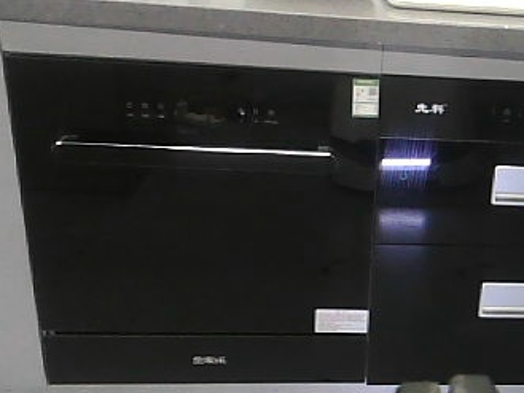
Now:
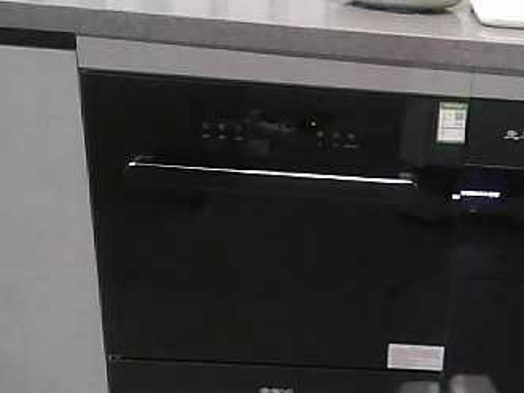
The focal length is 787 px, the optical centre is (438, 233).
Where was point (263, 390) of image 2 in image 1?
[196, 359]
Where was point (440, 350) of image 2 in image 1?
[364, 314]
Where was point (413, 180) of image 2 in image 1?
[331, 153]
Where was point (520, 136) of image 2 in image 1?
[429, 109]
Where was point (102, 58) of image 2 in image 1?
[25, 41]
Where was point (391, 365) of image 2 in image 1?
[318, 329]
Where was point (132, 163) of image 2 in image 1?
[59, 142]
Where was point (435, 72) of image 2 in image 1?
[348, 50]
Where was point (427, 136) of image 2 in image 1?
[342, 110]
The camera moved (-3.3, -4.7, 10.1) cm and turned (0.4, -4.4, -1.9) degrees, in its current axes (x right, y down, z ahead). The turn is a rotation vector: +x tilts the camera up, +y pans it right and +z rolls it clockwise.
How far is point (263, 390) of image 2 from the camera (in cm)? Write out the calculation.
Same point in image 1: (196, 359)
Lens distortion: small
With the camera's turn undone = (196, 359) rotated by (-0.4, 4.4, 1.9) degrees = (256, 355)
Shift in y = 355 − 390 = -35 px
Pixels from centre = 355 − 233 = 122 px
Depth = (focal length × move down − pixels from centre × move ahead) / shift = (787 × (-4.7) − 122 × 10.1) / (-35) = (-3698.9 − 1232.2) / (-35) = -4931.1 / (-35) = 140.9 cm
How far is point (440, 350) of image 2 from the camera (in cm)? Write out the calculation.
Same point in image 1: (364, 314)
Lens distortion: small
With the camera's turn undone = (364, 314) rotated by (-0.4, 4.4, 1.9) degrees = (422, 318)
Shift in y = 318 − 350 = -32 px
Pixels from centre = 318 − 233 = 85 px
Depth = (focal length × move down − pixels from centre × move ahead) / shift = (787 × (-4.7) − 85 × 10.1) / (-32) = (-3698.9 − 858.5) / (-32) = -4557.4 / (-32) = 142.4 cm
